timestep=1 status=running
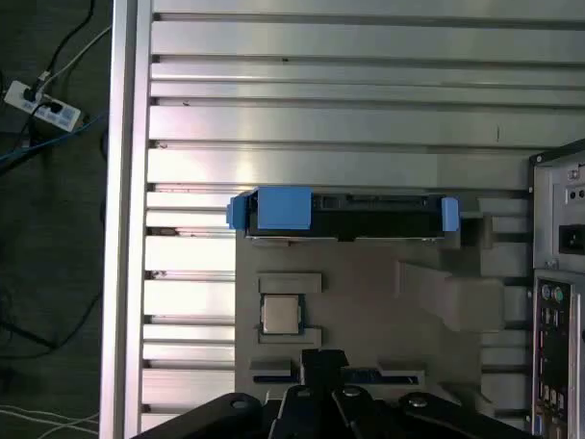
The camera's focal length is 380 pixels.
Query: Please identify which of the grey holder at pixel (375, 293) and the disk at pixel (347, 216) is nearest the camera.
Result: The disk.
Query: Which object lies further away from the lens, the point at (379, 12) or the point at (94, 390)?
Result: The point at (94, 390).
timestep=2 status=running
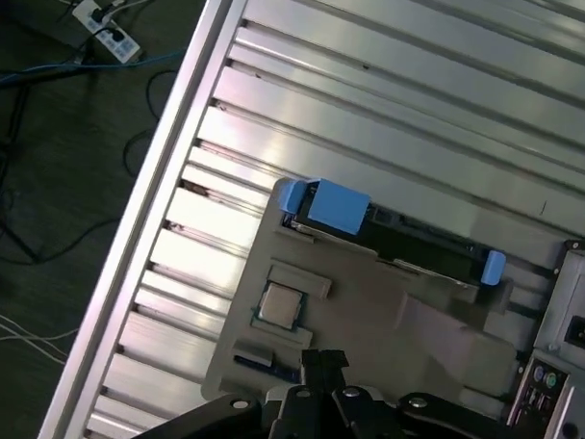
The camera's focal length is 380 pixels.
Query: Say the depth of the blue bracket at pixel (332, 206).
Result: 187 millimetres.
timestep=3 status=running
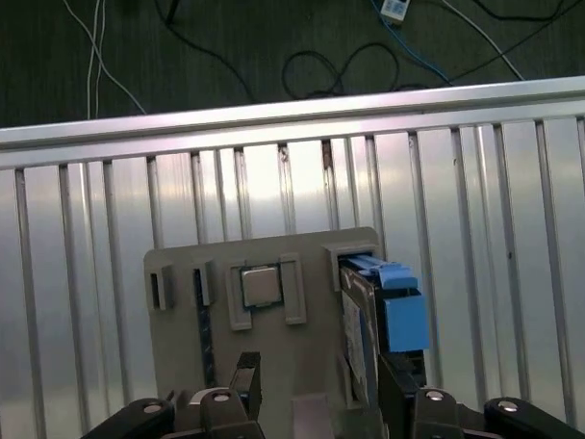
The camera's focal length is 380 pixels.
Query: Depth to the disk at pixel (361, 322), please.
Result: 226 millimetres.
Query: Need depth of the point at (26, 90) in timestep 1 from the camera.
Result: 1173 millimetres.
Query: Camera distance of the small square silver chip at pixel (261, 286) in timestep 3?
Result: 327 millimetres.
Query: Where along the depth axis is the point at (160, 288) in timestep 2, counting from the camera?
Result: 346 millimetres.
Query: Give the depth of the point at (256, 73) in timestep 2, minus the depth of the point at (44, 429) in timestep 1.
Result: -817 millimetres.
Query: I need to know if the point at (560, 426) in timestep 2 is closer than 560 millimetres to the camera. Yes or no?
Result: Yes.
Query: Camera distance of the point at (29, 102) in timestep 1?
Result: 1169 millimetres.
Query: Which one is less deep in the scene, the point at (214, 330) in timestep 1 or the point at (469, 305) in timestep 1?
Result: The point at (469, 305) in timestep 1.
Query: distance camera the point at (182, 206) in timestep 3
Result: 347 millimetres.
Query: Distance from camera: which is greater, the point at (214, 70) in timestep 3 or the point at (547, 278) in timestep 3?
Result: The point at (214, 70) in timestep 3.
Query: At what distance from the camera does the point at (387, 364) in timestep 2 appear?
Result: 333 millimetres.
